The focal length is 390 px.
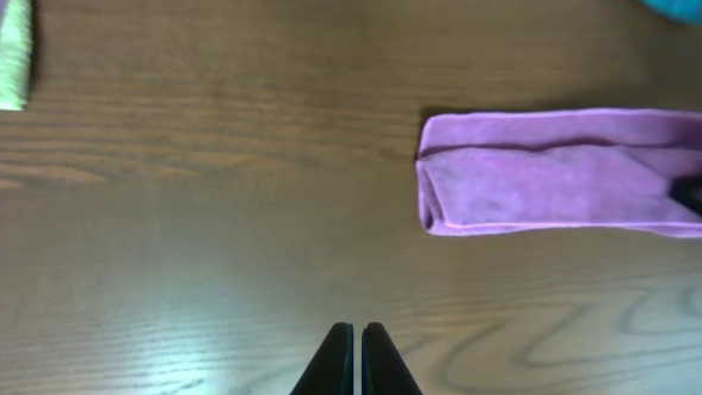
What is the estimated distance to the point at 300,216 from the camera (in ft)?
1.192

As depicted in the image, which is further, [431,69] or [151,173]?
[431,69]

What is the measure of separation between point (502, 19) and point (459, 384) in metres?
0.393

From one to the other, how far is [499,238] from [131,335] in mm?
364

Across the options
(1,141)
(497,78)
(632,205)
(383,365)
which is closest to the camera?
(383,365)

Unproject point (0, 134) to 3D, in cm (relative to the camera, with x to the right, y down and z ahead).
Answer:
(-27.8, -5.0, 30.8)

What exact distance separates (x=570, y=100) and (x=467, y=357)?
12.18 inches

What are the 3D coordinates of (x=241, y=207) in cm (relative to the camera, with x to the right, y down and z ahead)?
(-9.9, 0.9, 35.1)

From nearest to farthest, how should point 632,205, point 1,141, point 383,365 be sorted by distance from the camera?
point 383,365, point 1,141, point 632,205

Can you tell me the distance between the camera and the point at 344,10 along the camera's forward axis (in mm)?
379

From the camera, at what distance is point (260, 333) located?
35.2 centimetres

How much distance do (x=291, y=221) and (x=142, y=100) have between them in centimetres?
16.5

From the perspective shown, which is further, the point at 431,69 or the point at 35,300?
the point at 431,69

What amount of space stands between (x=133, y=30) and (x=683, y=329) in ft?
2.262

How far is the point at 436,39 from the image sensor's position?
0.402 m

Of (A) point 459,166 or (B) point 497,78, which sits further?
(B) point 497,78

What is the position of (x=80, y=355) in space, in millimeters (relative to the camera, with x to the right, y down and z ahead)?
(-223, 130, 317)

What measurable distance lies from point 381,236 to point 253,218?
12.3 centimetres

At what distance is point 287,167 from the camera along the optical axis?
1.187 feet

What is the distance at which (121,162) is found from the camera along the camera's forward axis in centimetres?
32.8

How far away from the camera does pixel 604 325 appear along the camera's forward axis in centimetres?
44.3

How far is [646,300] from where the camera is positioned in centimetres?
45.9

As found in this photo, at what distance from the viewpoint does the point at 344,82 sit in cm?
37.7
